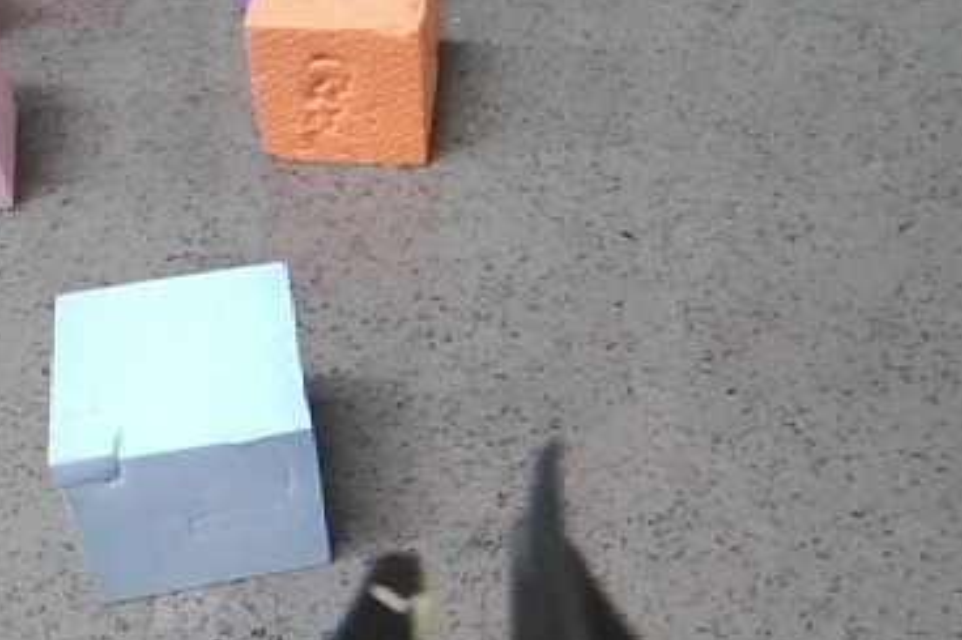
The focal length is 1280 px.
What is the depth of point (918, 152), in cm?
46.9
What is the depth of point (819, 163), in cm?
46.5
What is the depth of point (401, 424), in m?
0.384
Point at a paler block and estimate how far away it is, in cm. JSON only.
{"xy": [184, 463], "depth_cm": 30.8}
